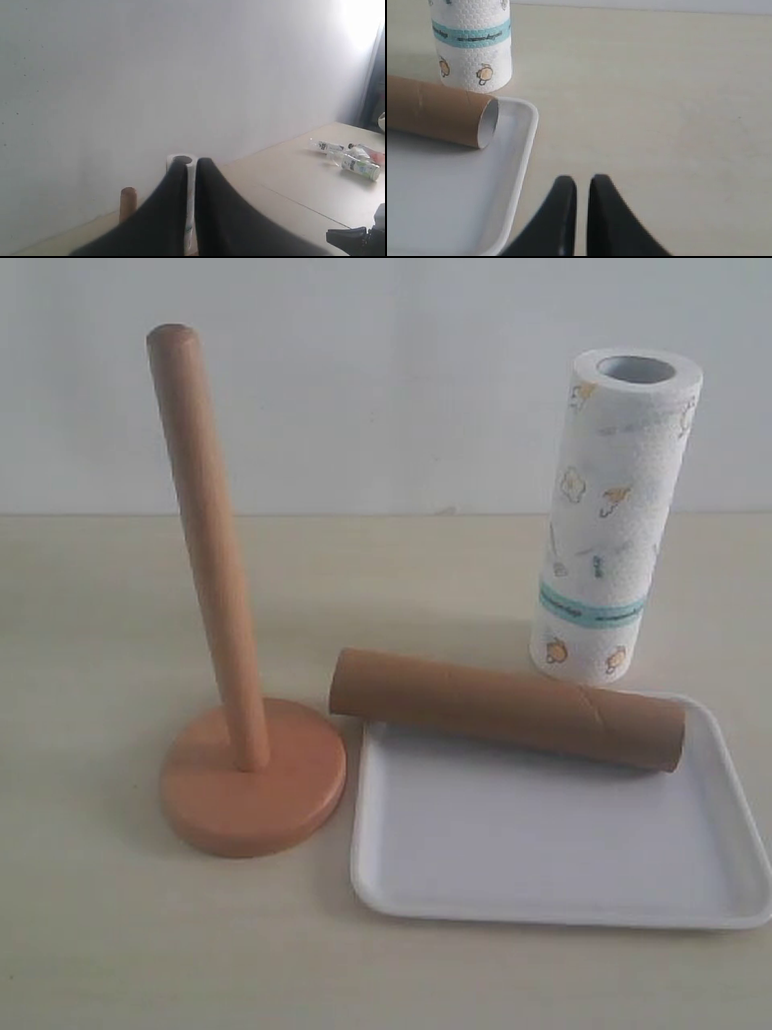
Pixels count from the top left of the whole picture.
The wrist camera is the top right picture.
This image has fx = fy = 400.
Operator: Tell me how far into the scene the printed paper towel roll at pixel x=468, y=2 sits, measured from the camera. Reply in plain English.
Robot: Along the camera's viewing axis, the printed paper towel roll at pixel x=468, y=2 is 38.9 centimetres out.
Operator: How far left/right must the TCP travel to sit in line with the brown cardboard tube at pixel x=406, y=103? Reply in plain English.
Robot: Laterally, the brown cardboard tube at pixel x=406, y=103 lies away from the gripper tips by 15.7 centimetres to the left.
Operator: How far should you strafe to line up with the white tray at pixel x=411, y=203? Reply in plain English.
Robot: The side-to-side move that centers the gripper on the white tray at pixel x=411, y=203 is 13.8 centimetres to the left.
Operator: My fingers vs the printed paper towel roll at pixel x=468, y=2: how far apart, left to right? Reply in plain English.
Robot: Measured sideways from the fingers, the position of the printed paper towel roll at pixel x=468, y=2 is 11.2 centimetres to the left.
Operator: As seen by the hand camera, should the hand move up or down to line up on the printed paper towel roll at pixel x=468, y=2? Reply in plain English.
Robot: The gripper, to aim squarely at the printed paper towel roll at pixel x=468, y=2, must move in the image up.
